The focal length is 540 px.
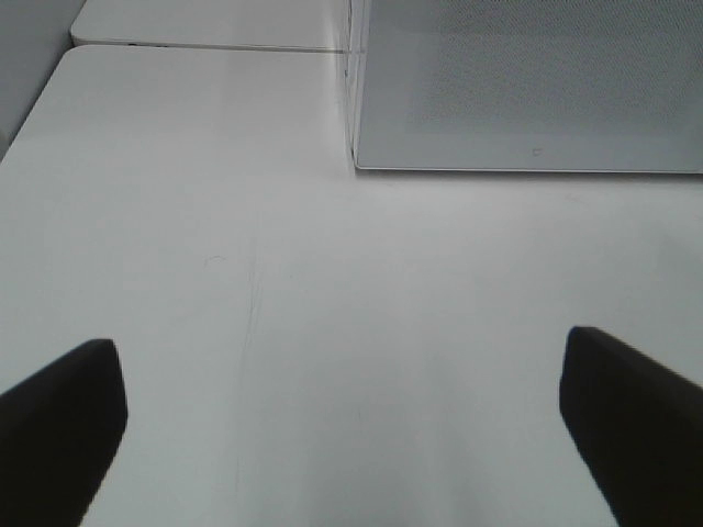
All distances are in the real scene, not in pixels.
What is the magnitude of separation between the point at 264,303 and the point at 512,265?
21.7 cm

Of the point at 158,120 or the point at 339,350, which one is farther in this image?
the point at 158,120

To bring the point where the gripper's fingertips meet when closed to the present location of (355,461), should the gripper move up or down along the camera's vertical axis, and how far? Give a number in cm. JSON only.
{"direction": "down", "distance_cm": 11.3}

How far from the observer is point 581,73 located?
46.0 cm

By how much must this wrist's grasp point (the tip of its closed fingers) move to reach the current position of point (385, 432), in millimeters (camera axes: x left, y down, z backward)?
(-24, 99, -250)

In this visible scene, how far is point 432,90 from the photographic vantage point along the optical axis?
0.466 meters

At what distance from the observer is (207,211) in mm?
504

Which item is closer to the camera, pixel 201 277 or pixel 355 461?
pixel 355 461

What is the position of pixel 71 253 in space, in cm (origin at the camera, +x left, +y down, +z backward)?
(23.5, 1.1, -46.3)

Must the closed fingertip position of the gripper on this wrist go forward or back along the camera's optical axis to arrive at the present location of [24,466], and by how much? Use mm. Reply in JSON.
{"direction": "back", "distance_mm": 35}

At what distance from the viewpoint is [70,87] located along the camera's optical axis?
2.053 ft

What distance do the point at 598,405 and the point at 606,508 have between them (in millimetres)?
296

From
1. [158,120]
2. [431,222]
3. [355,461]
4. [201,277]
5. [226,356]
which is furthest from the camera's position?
[158,120]

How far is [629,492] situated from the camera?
99 millimetres

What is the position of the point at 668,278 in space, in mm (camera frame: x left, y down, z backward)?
(-277, 34, -475)

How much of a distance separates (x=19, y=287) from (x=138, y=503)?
0.690 feet

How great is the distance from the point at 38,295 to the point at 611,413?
17.40 inches

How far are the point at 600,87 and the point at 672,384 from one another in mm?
440

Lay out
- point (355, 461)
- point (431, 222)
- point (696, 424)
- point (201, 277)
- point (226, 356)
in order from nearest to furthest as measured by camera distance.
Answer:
point (696, 424), point (355, 461), point (226, 356), point (201, 277), point (431, 222)

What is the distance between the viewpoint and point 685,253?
1.626 feet

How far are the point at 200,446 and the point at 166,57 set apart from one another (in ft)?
1.641

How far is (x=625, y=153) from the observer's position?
530 mm

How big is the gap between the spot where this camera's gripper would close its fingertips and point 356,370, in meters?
0.288

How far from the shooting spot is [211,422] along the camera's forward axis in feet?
1.214

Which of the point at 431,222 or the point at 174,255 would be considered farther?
the point at 431,222

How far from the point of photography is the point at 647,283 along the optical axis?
1.538 feet

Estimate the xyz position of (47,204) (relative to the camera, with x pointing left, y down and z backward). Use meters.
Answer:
(0.276, -0.032, -0.500)
